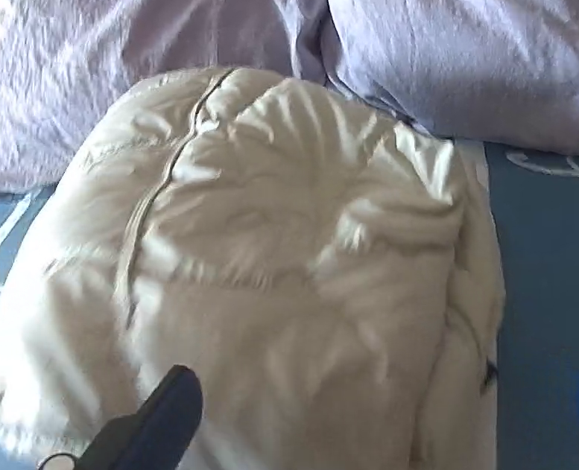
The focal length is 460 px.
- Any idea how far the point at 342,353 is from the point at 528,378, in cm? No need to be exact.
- 14 cm
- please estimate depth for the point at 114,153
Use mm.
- 248 mm
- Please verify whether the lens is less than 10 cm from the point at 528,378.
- No
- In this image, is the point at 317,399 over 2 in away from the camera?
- Yes
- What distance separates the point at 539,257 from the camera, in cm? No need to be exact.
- 28 cm
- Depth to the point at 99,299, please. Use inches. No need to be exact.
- 7 in
